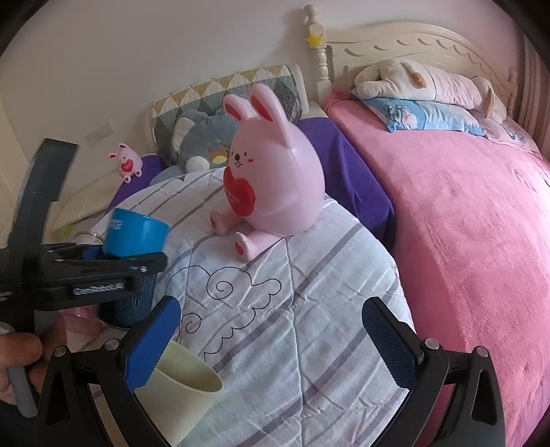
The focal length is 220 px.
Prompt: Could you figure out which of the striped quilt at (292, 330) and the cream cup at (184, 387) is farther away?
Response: the striped quilt

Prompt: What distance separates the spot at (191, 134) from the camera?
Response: about 74.2 cm

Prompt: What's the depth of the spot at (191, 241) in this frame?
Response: about 24.8 cm

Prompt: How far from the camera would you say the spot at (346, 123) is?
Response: about 72.9 cm

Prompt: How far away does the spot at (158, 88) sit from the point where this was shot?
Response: about 83.1 cm

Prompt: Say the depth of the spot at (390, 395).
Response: about 10.7 cm

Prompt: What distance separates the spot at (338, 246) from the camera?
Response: about 20.9 cm

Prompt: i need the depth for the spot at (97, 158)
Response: about 104.2 cm

